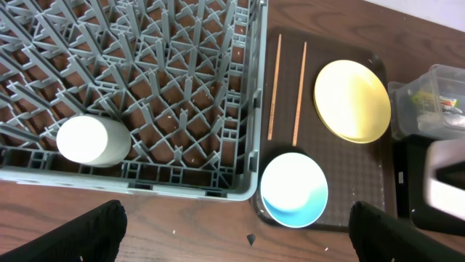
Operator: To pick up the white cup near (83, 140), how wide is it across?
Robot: 61 mm
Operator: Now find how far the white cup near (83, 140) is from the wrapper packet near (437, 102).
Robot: 585 mm
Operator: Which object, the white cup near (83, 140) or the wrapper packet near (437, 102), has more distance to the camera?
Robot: the wrapper packet
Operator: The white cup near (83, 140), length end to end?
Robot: 101 mm
